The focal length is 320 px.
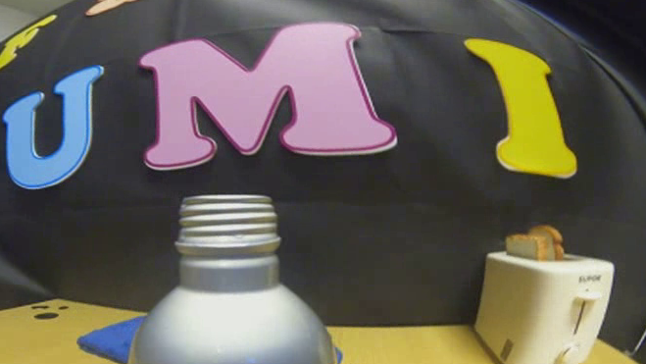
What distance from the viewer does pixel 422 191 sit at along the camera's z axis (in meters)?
0.425

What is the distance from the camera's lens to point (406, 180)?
426 mm

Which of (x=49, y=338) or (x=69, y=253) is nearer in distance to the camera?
(x=49, y=338)

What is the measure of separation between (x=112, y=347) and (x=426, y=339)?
45.9 centimetres

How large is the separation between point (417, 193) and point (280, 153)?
198 millimetres

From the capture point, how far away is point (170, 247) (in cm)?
44.9

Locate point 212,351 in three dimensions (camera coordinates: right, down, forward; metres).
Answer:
(-0.025, 0.047, 0.061)

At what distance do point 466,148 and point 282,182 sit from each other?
27.4 cm

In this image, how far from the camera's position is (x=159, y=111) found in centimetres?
43.6

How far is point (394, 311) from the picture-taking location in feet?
1.440

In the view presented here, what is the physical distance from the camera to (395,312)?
43.9 cm

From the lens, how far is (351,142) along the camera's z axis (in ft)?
1.400

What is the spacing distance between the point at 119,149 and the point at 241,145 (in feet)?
0.706

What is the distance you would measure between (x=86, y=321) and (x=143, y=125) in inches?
16.78

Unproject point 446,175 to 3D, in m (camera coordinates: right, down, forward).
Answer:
(0.177, -0.020, 0.422)

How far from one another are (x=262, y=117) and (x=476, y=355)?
474 millimetres

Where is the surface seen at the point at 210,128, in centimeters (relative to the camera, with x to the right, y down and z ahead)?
(-15.9, -9.6, 43.6)

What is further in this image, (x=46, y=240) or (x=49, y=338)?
(x=46, y=240)

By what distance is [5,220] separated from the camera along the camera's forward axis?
421 millimetres

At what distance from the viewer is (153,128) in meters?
0.441
